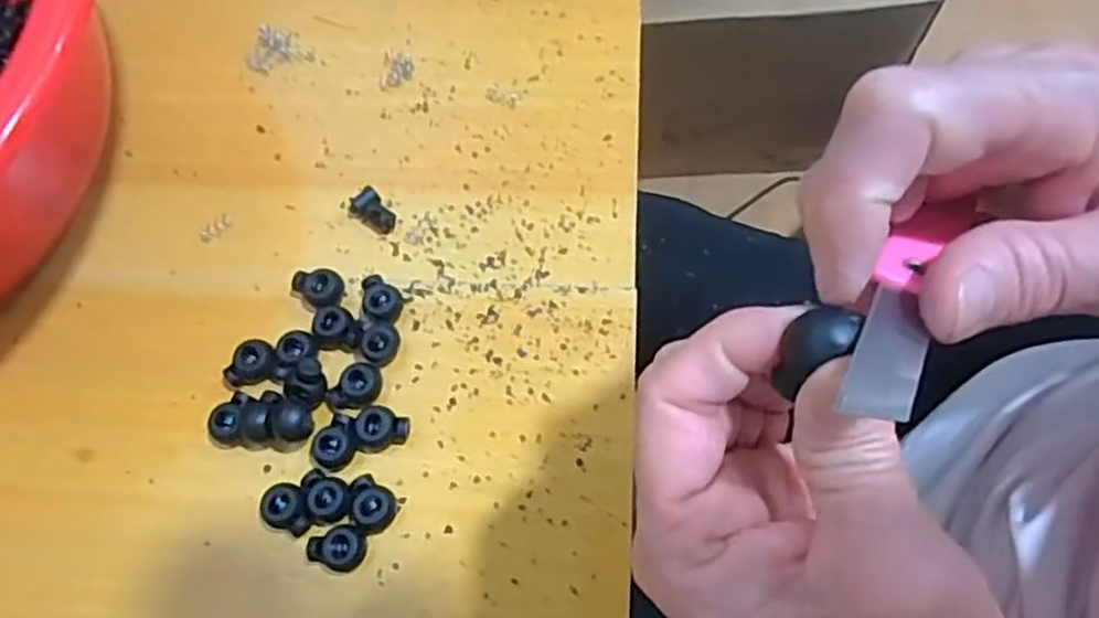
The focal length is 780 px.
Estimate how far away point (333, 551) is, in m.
0.304
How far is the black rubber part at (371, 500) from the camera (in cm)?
31.4
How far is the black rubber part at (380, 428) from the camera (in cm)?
32.5
